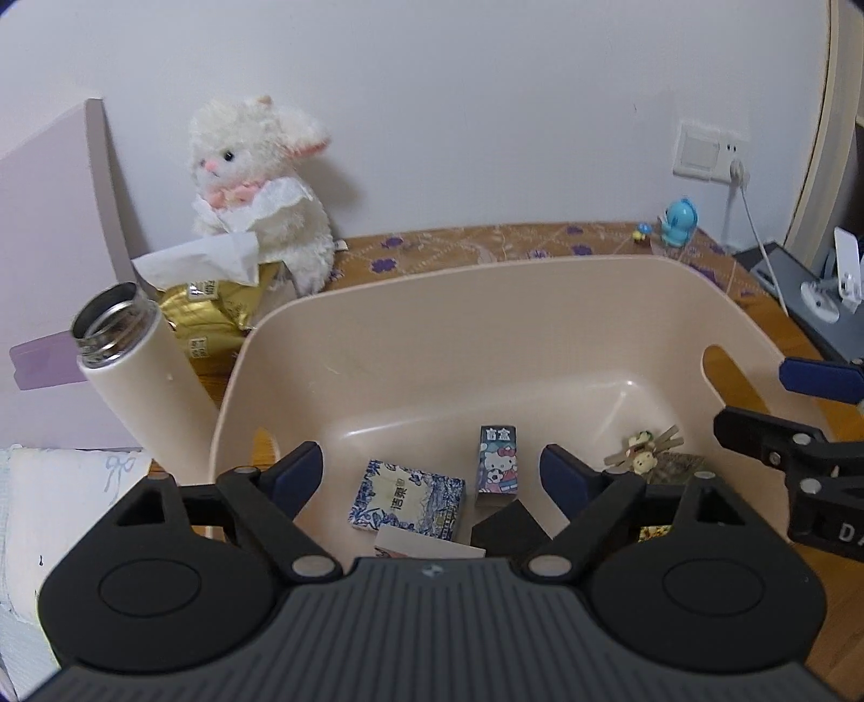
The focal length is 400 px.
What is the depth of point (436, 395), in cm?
29.0
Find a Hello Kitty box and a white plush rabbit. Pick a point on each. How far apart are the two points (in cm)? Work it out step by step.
Hello Kitty box: at (498, 459), depth ~ 24.5 cm
White plush rabbit: at (260, 189), depth ~ 34.1 cm
Difference across the image ~ 30.6 cm
Depth difference = 34.1 - 24.5 = 9.6 cm
Total distance = sqrt(difference across the image**2 + depth difference**2) = sqrt(30.6**2 + 9.6**2) = 32.1 cm
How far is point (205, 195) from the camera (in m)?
0.34
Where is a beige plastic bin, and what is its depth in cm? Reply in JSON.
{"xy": [486, 303], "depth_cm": 24.8}
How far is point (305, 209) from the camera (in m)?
0.37
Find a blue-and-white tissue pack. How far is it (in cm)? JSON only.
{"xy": [408, 500], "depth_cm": 22.9}
